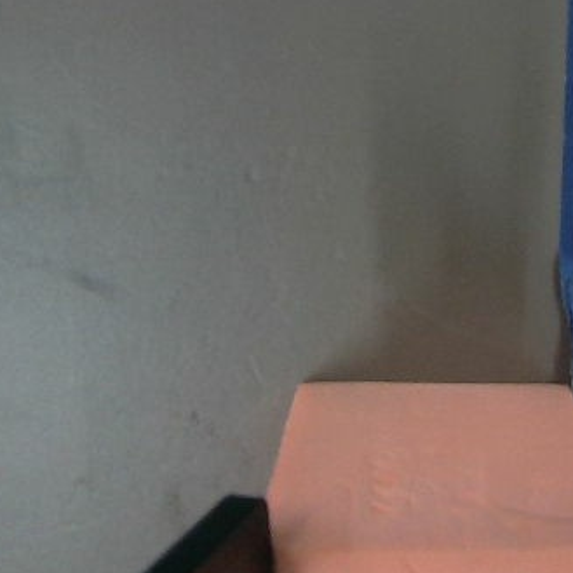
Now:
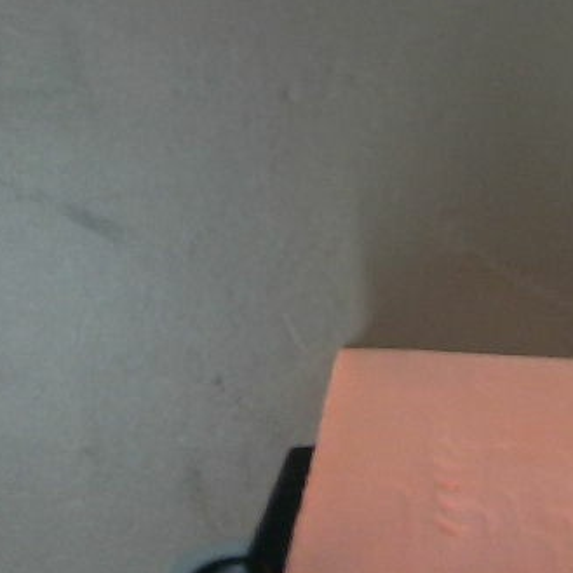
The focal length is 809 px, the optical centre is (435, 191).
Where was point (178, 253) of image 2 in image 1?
[161, 307]
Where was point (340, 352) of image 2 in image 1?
[299, 386]
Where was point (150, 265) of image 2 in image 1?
[138, 318]
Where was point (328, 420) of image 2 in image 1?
[288, 438]
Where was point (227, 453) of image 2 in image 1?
[202, 478]
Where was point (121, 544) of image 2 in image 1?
[110, 563]
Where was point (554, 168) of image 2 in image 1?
[466, 229]
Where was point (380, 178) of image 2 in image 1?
[326, 241]
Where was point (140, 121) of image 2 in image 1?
[130, 200]
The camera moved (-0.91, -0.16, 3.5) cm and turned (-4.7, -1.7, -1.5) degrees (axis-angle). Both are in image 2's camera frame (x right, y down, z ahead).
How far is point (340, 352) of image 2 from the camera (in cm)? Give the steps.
Match in image 1: (299, 386)
Lens distortion: small
Without the rotation = (299, 386) rotated by (4.7, 1.7, 1.5) degrees = (321, 313)
Parallax in y = 313 − 352 = -39 px
Pixels from centre = 313 − 191 = 122 px
Depth = (focal length × move down − pixels from centre × move ahead) / parallax = (809 × (-0.16) − 122 × 3.5) / (-39) = (-129.44 − 427) / (-39) = -556.44 / (-39) = 14.3 cm
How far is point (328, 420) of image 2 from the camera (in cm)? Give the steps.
Match in image 1: (288, 438)
Lens distortion: small
Without the rotation = (288, 438) rotated by (4.7, 1.7, 1.5) degrees = (310, 363)
Parallax in y = 363 − 420 = -57 px
Pixels from centre = 363 − 191 = 172 px
Depth = (focal length × move down − pixels from centre × move ahead) / parallax = (809 × (-0.16) − 172 × 3.5) / (-57) = (-129.44 − 602) / (-57) = -731.44 / (-57) = 12.8 cm
